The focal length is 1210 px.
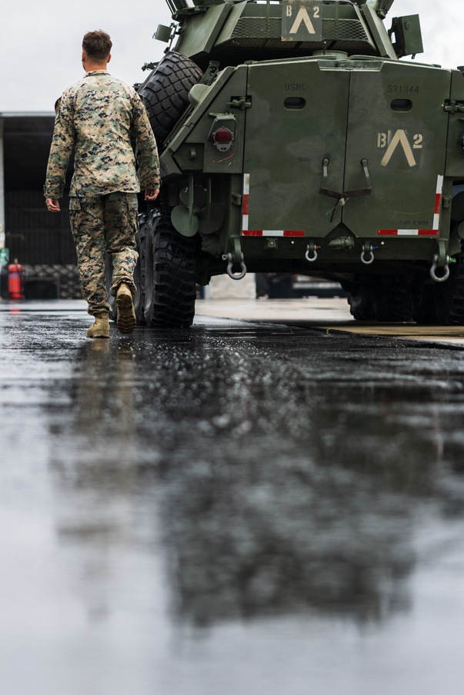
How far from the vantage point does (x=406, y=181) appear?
917 centimetres

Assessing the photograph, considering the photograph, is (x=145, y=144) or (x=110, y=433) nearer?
(x=110, y=433)

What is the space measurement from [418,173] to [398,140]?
30 centimetres

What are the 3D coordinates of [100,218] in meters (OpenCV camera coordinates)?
(-0.84, -0.82, 7.72)

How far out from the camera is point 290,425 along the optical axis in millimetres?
3179

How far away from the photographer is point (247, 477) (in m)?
2.40

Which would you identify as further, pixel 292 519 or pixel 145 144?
pixel 145 144

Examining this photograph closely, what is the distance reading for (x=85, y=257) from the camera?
771cm

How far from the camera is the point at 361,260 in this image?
31.0 ft

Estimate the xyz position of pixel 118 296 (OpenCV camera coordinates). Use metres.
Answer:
(-0.66, -0.30, 7.12)

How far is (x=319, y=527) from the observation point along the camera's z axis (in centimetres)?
194

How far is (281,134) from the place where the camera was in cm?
894

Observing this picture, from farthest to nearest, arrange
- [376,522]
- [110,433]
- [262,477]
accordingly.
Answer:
[110,433], [262,477], [376,522]

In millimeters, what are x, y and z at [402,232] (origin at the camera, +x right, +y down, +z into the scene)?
(1308, -880, 9254)

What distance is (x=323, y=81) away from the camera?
8932mm

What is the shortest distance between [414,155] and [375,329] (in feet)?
4.48

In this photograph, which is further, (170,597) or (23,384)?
(23,384)

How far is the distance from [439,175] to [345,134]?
0.80 meters

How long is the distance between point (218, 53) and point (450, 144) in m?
2.21

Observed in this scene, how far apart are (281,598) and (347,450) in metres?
1.23

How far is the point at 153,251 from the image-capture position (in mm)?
9359

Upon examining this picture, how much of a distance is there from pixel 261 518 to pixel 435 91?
754 cm

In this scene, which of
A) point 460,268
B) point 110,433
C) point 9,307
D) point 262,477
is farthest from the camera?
point 9,307
